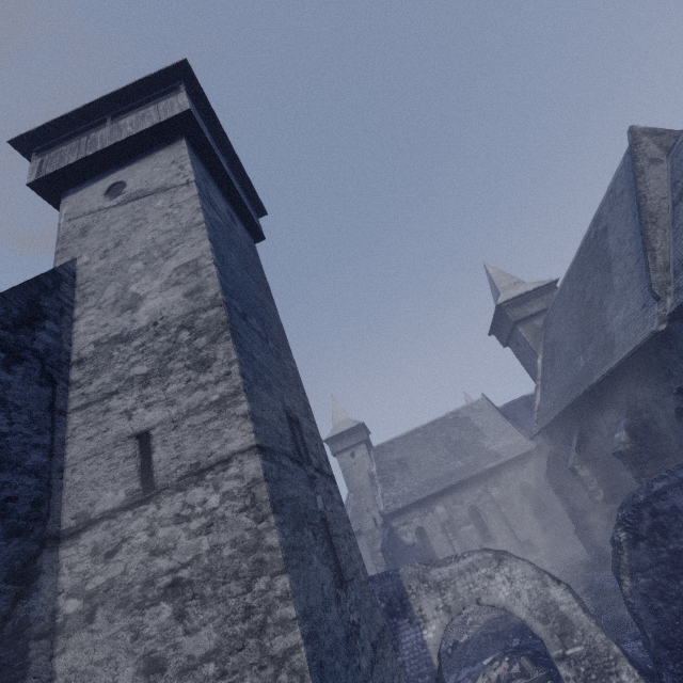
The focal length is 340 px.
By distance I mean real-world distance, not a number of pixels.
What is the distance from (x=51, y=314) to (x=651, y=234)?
14.4m

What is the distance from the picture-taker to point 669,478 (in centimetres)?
839

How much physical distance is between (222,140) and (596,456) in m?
18.7

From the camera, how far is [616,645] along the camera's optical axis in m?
8.27

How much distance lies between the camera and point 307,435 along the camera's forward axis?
6.16 m

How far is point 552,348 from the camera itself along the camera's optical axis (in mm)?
19312

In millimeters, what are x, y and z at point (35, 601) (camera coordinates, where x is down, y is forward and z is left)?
(2620, 3443, 3083)

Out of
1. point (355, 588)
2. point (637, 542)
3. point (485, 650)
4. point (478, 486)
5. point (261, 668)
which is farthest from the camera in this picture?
point (478, 486)

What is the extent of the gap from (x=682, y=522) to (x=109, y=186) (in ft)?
48.8

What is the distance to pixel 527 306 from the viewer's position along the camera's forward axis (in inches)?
901

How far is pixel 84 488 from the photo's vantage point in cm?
412

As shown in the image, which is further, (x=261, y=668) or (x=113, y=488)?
(x=113, y=488)

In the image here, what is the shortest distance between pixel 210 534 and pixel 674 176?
14.8m

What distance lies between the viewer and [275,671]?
2.89m

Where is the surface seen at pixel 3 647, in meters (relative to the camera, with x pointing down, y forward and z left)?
(2.75, 3.07, 3.04)

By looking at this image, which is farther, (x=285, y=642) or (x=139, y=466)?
(x=139, y=466)

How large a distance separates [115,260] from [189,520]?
4.70 metres

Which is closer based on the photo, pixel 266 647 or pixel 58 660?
pixel 266 647

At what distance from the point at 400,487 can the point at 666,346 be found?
23378 millimetres

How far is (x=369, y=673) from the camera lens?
4.03 metres

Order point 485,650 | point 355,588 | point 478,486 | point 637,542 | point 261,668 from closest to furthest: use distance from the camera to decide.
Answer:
1. point 261,668
2. point 355,588
3. point 637,542
4. point 485,650
5. point 478,486

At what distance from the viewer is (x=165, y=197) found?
6.50 m

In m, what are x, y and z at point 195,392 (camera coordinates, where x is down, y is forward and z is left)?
(0.65, 4.35, 1.86)
